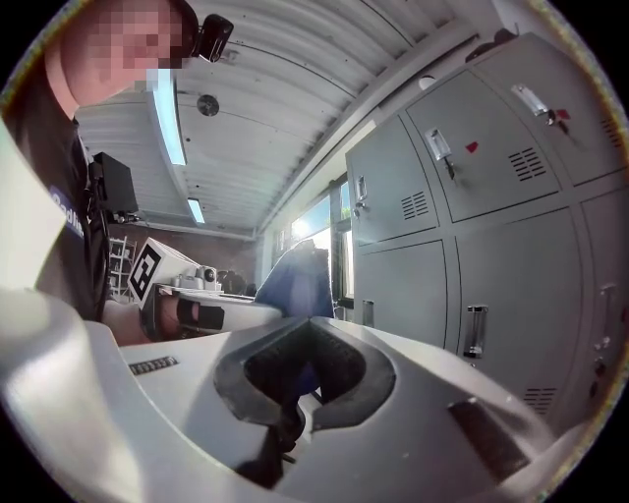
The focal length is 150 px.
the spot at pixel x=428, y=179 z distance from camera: 0.3 metres.
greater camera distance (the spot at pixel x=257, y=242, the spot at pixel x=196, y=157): The spot at pixel x=257, y=242.
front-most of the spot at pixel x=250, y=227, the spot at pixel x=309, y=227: The spot at pixel x=309, y=227.
